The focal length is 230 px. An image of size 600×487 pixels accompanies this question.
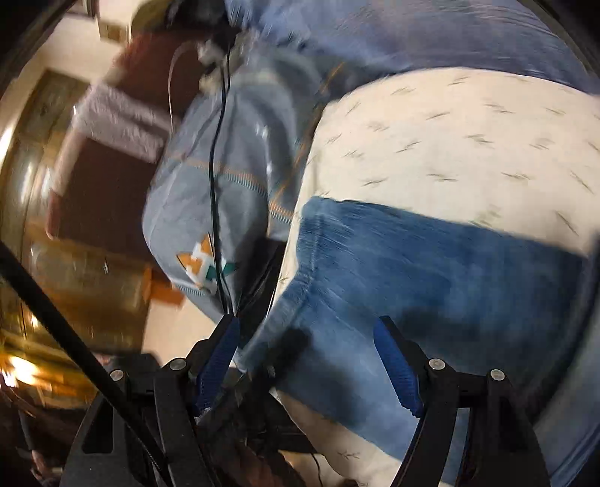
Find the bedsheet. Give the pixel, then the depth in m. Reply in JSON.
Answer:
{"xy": [450, 142], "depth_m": 0.163}

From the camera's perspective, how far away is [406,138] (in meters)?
0.200

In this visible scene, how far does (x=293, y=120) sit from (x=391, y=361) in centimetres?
34.4

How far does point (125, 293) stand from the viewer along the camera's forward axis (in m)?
2.305

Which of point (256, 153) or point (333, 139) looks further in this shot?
point (256, 153)

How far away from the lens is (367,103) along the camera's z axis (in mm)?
241

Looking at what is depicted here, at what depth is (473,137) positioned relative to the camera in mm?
146

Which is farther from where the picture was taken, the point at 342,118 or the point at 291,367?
the point at 342,118

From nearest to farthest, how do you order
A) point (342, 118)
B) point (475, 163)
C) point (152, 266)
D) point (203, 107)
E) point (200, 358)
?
point (200, 358) < point (475, 163) < point (342, 118) < point (203, 107) < point (152, 266)

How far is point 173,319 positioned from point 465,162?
2.190 m

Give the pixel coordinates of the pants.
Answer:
[431,262]

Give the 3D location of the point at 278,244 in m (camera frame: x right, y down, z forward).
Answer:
(-0.037, -0.017, 0.333)

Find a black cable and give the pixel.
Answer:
(212, 168)

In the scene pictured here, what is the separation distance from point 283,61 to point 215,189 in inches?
10.77

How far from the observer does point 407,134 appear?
0.199 meters

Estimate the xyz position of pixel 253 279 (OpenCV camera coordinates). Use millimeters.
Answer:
(-76, 36, 343)

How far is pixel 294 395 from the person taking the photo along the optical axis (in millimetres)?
167

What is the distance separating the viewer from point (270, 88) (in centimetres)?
31.0

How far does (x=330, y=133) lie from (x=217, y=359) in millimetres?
302

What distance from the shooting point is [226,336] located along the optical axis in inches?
3.74
